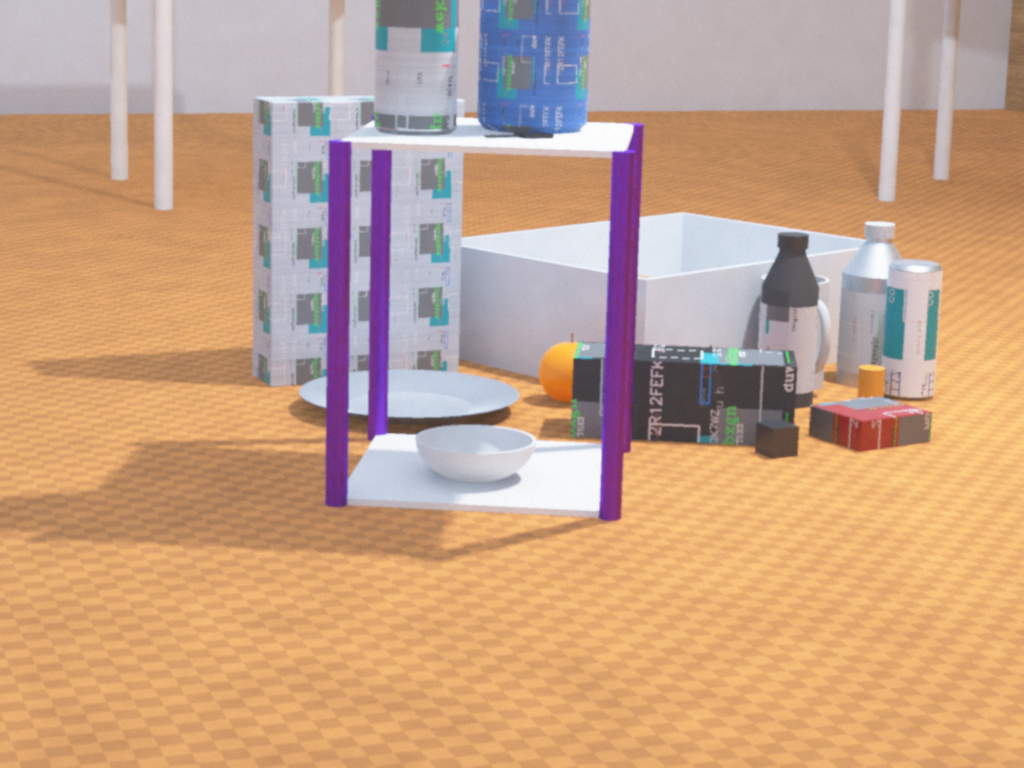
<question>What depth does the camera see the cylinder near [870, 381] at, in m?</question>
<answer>2.12</answer>
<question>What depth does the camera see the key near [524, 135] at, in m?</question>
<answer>1.71</answer>
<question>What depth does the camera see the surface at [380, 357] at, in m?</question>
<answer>1.91</answer>
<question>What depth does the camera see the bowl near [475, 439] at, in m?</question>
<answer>1.83</answer>
